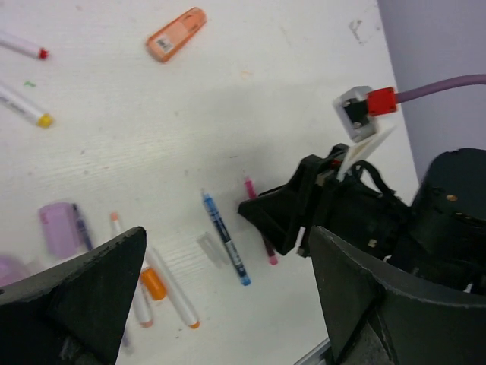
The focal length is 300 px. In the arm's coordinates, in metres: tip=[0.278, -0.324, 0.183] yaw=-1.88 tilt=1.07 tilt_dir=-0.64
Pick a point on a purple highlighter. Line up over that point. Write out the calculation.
Purple highlighter: at (59, 228)
Spot straight below the gripper: (147, 229)
Gap right in the image: about -0.075 m
Gap up in the image: about 0.001 m
Image right, in the arm's axes = (cos(yaw), sin(yaw)) = (cos(-1.88), sin(-1.88)) = (-0.304, -0.953)
Image up, in the arm's axes = (-sin(yaw), cos(yaw)) = (0.953, -0.304)
Move = gap right * image right + gap up * image up = -0.075 * (-0.304, -0.953) + 0.001 * (0.953, -0.304) = (0.024, 0.071) m
Goal = tip + move = (0.278, -0.324) + (0.024, 0.071) = (0.302, -0.253) m
Length of the move = sqrt(0.024^2 + 0.071^2) = 0.075 m
Lined up already (within 0.02 m)? 0.075 >= 0.02, so no
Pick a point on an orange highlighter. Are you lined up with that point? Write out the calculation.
Orange highlighter: at (176, 34)
Spot straight below the gripper: (147, 229)
Gap right in the image: about 0.015 m
Gap up in the image: about 0.205 m
Image right, in the arm's axes = (cos(yaw), sin(yaw)) = (cos(-1.88), sin(-1.88)) = (-0.304, -0.953)
Image up, in the arm's axes = (-sin(yaw), cos(yaw)) = (0.953, -0.304)
Move = gap right * image right + gap up * image up = 0.015 * (-0.304, -0.953) + 0.205 * (0.953, -0.304) = (0.191, -0.077) m
Goal = tip + move = (0.278, -0.324) + (0.191, -0.077) = (0.469, -0.401) m
Length of the move = sqrt(0.191^2 + (-0.077)^2) = 0.206 m
Lined up (within 0.02 m)? 0.206 >= 0.02, so no
